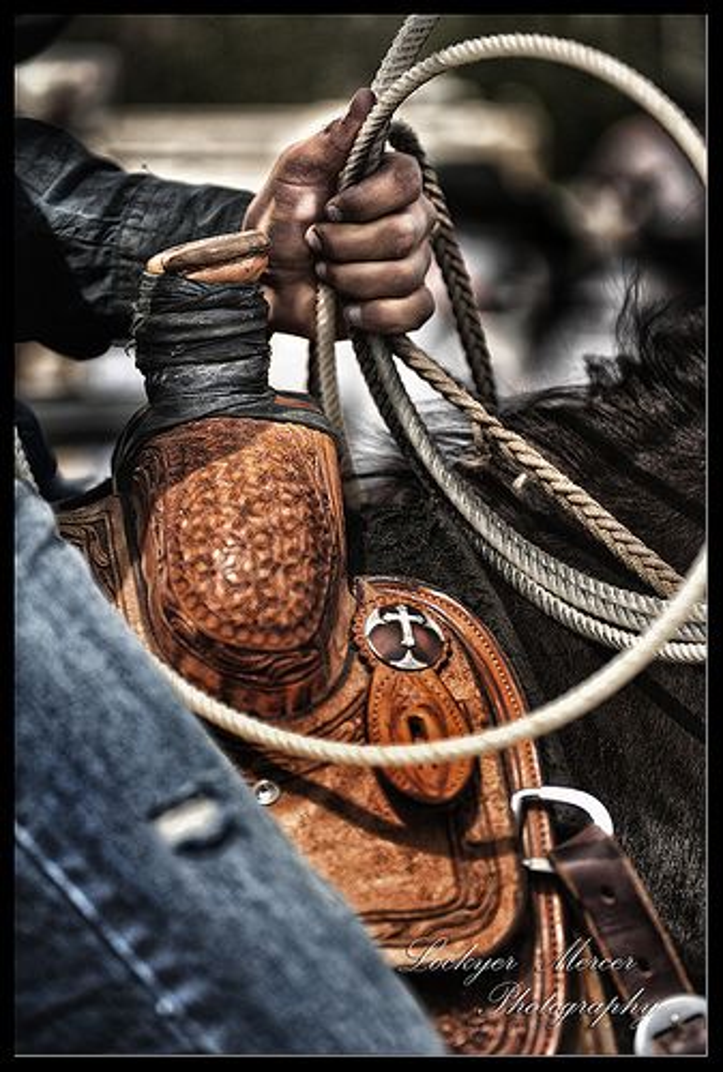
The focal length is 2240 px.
Question: What distance separates the jacket sleeve from the camera?
Answer: 139.5 centimeters

Question: From the camera, how far is the saddle at (x=329, y=670)?
Answer: 106.9 centimeters

Question: i need the depth for the spot at (x=46, y=817)
Answer: 94.6 centimeters

